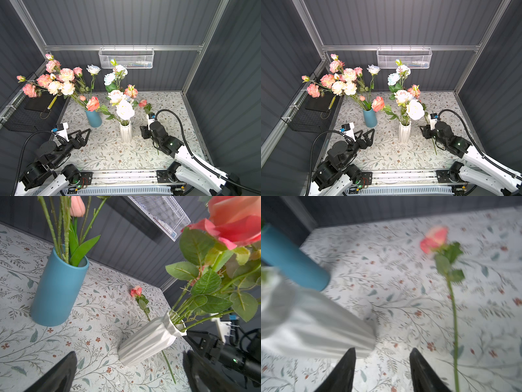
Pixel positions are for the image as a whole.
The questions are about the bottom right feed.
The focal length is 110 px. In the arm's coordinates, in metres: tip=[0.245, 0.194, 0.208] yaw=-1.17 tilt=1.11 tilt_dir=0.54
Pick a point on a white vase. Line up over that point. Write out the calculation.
White vase: pixel (300, 318)
Spot straight below the gripper: (404, 367)
Offset right in the image ~ -0.079 m
Offset up in the image ~ 0.030 m
Image right, in the arm's axes = (cos(yaw), sin(yaw)) = (cos(-1.17), sin(-1.17)) = (0.390, -0.921)
Image up, in the arm's axes = (-sin(yaw), cos(yaw)) = (0.921, 0.390)
Move = offset right * image right + offset up * image up = -0.079 * (0.390, -0.921) + 0.030 * (0.921, 0.390) = (-0.003, 0.084) m
Target = tip + move = (0.245, 0.194) + (-0.003, 0.084) = (0.242, 0.278) m
Distance to move = sqrt((-0.003)**2 + 0.084**2) = 0.084 m
Lined up already (within 0.02 m)? 0.084 >= 0.02, so no
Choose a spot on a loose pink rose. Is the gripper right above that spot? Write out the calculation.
Loose pink rose: pixel (454, 315)
Spot straight below the gripper: (404, 367)
Offset right in the image ~ 0.129 m
Offset up in the image ~ 0.094 m
Image right, in the arm's axes = (cos(yaw), sin(yaw)) = (cos(-1.17), sin(-1.17)) = (0.390, -0.921)
Image up, in the arm's axes = (-sin(yaw), cos(yaw)) = (0.921, 0.390)
Move = offset right * image right + offset up * image up = 0.129 * (0.390, -0.921) + 0.094 * (0.921, 0.390) = (0.137, -0.082) m
Target = tip + move = (0.245, 0.194) + (0.137, -0.082) = (0.382, 0.112) m
Distance to move = sqrt(0.137**2 + (-0.082)**2) = 0.160 m
Lined up (within 0.02 m)? 0.160 >= 0.02, so no
